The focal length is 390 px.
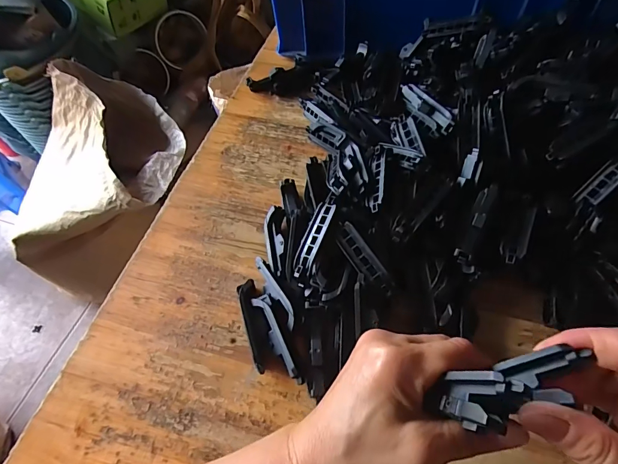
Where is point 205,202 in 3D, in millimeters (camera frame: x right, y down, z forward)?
(-105, -30, 391)

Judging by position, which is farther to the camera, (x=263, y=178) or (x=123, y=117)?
(x=123, y=117)

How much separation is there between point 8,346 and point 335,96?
118.6 cm

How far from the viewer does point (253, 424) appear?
0.903 ft

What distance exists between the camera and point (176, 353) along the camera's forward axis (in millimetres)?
308

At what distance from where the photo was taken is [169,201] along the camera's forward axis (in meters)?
0.39

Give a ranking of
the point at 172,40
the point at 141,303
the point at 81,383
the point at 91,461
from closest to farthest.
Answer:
1. the point at 91,461
2. the point at 81,383
3. the point at 141,303
4. the point at 172,40

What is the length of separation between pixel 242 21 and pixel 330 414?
1355 millimetres

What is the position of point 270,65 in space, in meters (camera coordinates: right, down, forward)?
(-0.051, -0.220, 0.509)

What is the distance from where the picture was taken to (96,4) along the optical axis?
42.43 inches

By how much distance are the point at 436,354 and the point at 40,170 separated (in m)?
1.13

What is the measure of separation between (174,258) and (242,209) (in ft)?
0.26

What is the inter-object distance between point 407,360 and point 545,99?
28.8cm

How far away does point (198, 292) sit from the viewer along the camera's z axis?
1.102 feet

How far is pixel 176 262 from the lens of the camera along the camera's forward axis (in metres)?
0.35

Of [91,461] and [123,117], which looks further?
[123,117]

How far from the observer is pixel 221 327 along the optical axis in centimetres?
31.8

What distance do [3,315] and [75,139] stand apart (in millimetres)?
620

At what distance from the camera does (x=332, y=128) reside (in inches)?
15.39

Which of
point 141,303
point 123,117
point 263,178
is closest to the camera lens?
point 141,303

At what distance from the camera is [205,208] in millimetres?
387

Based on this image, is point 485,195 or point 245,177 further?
point 245,177

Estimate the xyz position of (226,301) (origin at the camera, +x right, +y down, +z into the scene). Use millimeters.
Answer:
(-70, 60, 330)
